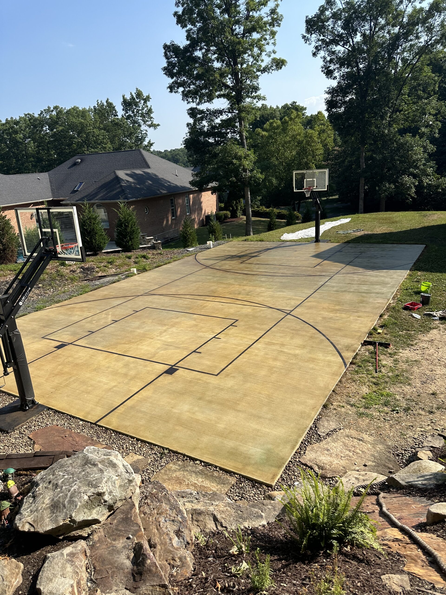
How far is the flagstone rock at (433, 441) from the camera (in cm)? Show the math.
Opposite edges: (423, 440), (444, 442)
Physical span ≈ 27.9 cm
Apparent span = sqrt((444 - 423)^2 + (442 - 440)^2) = 21 px
Focal length ≈ 400 px
Distance from the camera = focal length * physical span / apparent span = 400 * 27.9 / 21 = 531.4 cm
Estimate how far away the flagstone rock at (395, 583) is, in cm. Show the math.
Opposite edges: (383, 582), (409, 582)
Physical span ≈ 18.8 cm
Apparent span = 409 - 383 = 26 px
Distance from the camera = focal length * physical span / apparent span = 400 * 18.8 / 26 = 289.2 cm
